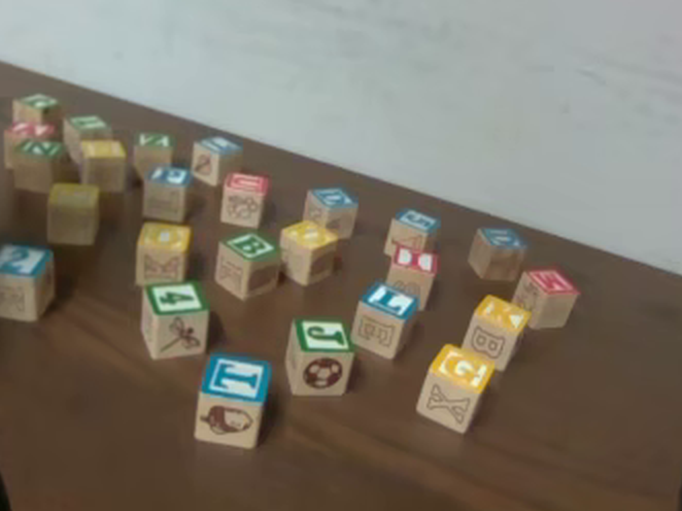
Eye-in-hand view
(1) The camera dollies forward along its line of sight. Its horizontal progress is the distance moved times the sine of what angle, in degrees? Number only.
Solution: 61
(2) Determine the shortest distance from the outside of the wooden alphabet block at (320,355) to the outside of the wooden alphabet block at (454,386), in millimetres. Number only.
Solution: 40
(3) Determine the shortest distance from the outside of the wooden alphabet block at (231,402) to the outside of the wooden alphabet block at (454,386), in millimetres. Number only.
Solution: 88
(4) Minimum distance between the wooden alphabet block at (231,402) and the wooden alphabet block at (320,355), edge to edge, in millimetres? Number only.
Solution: 27
